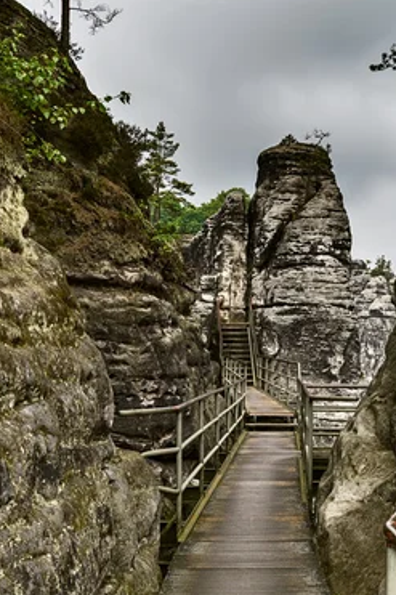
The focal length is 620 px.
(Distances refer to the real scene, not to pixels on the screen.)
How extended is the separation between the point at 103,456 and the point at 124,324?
11.3 feet

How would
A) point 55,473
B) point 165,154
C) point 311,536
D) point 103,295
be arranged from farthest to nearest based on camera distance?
point 165,154 > point 103,295 > point 311,536 > point 55,473

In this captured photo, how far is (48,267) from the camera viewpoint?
4.64m

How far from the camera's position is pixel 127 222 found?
29.8 ft

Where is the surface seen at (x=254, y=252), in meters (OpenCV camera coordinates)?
(2.40, -1.90, 26.42)

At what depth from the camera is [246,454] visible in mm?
11679

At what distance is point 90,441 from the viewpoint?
4308mm

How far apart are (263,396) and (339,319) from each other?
4.97 m

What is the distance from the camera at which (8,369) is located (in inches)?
132

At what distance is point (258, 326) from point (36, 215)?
17663 mm

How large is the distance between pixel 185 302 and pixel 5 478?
7.25 metres

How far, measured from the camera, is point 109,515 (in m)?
4.25

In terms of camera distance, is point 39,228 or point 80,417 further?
point 39,228

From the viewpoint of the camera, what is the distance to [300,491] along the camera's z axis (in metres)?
8.33

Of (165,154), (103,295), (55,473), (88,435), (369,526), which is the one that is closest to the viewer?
(55,473)

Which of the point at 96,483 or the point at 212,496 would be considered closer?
the point at 96,483

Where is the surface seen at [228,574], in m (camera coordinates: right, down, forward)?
(0.27, 2.48, 5.41)

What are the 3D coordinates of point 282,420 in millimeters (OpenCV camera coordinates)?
(2307, 3352, 16566)

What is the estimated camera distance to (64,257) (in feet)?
25.8

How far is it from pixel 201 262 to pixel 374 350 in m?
14.4

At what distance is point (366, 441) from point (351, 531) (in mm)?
1155

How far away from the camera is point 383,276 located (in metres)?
49.3

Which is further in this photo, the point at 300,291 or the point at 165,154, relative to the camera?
the point at 165,154
